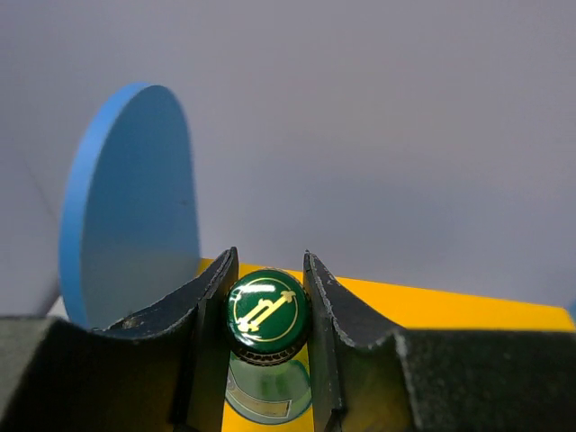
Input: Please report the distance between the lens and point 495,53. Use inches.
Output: 16.2 in, roughly.
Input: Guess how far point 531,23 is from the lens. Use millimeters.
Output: Roughly 388 mm.
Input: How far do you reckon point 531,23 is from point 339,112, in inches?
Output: Roughly 9.2 in.
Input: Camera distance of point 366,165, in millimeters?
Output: The camera is 538 mm from point 366,165.
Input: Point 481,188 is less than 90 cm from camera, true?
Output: Yep.
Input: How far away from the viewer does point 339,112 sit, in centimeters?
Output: The depth is 48.6 cm.
